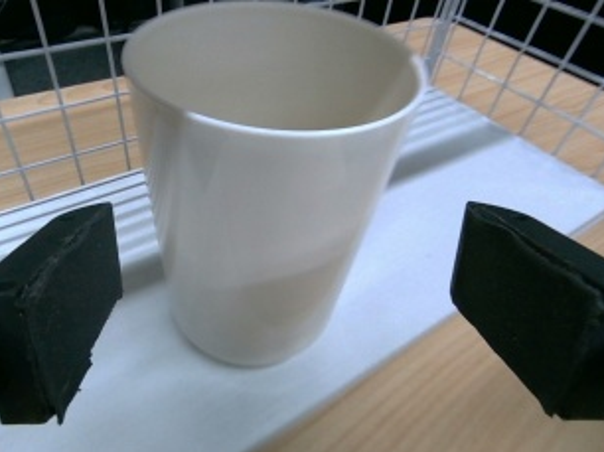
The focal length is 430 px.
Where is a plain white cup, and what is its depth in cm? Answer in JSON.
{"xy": [277, 85], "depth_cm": 14.0}
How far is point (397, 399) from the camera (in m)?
0.17
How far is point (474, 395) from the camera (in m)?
0.17
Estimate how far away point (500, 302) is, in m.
0.08
